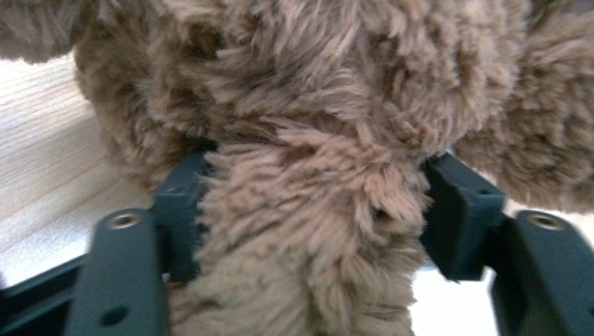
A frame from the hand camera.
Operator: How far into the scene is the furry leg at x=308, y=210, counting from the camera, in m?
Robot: I'd estimate 0.077 meters.
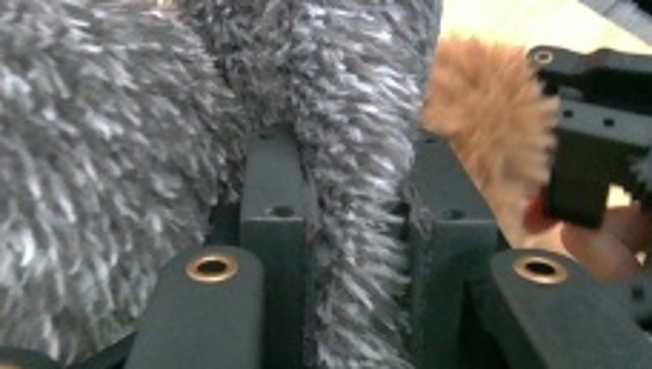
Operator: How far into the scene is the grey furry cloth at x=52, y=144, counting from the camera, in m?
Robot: I'd estimate 0.094 meters.
